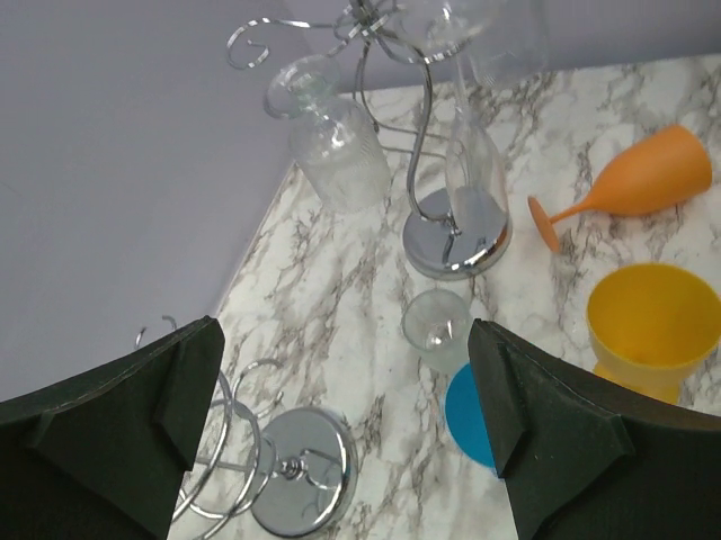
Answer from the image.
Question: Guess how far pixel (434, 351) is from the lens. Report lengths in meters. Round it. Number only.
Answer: 0.43

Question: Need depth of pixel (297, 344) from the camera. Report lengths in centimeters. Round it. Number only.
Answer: 63

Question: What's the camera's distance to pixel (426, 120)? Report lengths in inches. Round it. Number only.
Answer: 18

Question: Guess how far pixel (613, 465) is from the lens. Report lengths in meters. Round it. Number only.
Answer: 0.07

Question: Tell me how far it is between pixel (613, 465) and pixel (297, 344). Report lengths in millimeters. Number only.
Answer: 581

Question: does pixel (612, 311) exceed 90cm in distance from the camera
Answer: no

